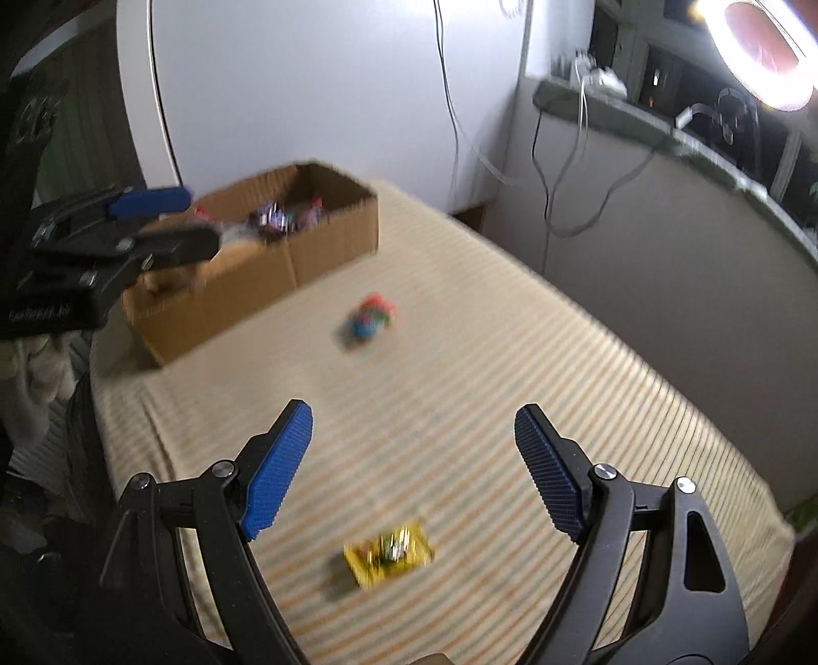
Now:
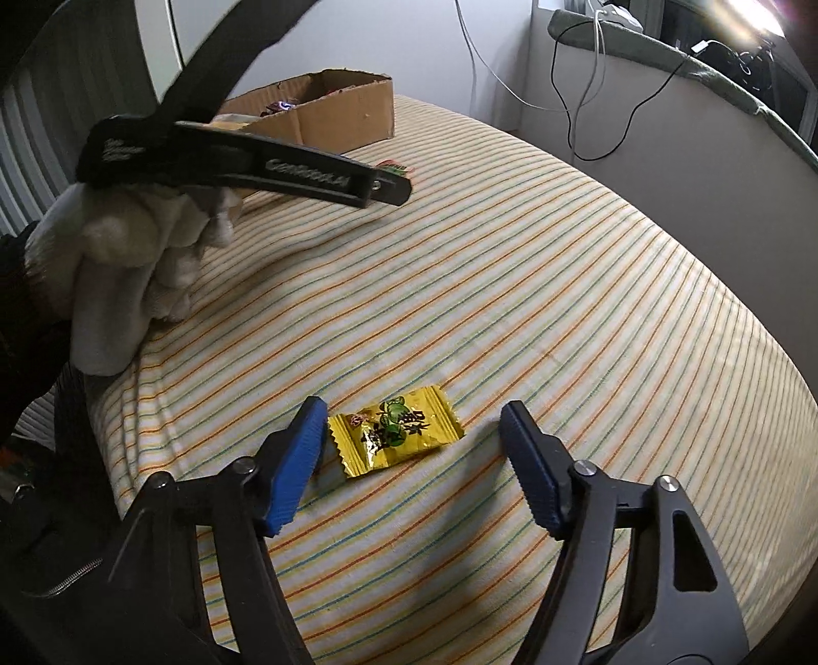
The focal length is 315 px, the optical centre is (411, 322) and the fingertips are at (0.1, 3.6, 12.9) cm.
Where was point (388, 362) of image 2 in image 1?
[382, 504]
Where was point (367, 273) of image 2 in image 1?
[361, 429]
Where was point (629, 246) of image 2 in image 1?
[584, 378]
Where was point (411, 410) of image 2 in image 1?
[399, 540]
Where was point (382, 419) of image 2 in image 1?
[379, 548]
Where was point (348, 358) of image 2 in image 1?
[352, 502]
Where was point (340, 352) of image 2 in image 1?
[345, 496]
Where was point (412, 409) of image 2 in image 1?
[400, 539]
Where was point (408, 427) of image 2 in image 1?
[397, 551]
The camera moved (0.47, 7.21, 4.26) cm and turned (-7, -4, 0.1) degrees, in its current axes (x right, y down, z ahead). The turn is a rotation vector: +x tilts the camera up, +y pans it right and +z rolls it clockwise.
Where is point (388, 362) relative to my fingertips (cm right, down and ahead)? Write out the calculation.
Same point in image 1: (382, 504)
Lens distortion: too large to triangulate
Depth by eye ≈ 13.7 cm
Right of the camera = (x − centre x) × depth / focal length = (388 − 411) × 13.7 / 315 = -1.0 cm
Down from the camera = (y − centre y) × depth / focal length = (362 − 322) × 13.7 / 315 = 1.7 cm
From the fingertips = (right, down, depth) − fingertips = (-1.0, 1.7, 13.7) − (0.1, 3.6, 12.9) = (-1.1, -1.9, 0.8) cm
Between the fingers? maybe
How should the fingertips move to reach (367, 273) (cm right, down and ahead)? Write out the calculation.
Same point in image 1: (361, 429)
Lens distortion: small
Corrected for the turn = (361, 429) rotated by (7, 4, -0.1) degrees = (385, 387)
Disparity in y = 387 − 273 = 114 px
Pixels from centre = 387 − 322 = 65 px
Depth = (focal length × move down − pixels from centre × move ahead) / disparity = (315 × 7.21 − 65 × 4.26) / 114 = (2271.15 − 276.9) / 114 = 1994.25 / 114 = 17.5 cm
Right of the camera = (x − centre x) × depth / focal length = (367 − 411) × 17.5 / 315 = -2.4 cm
Down from the camera = (y − centre y) × depth / focal length = (273 − 322) × 17.5 / 315 = -2.7 cm
From the fingertips = (right, down, depth) − fingertips = (-2.4, -2.7, 17.5) − (0.1, 3.6, 12.9) = (-2.5, -6.3, 4.6) cm
Between the fingers? no
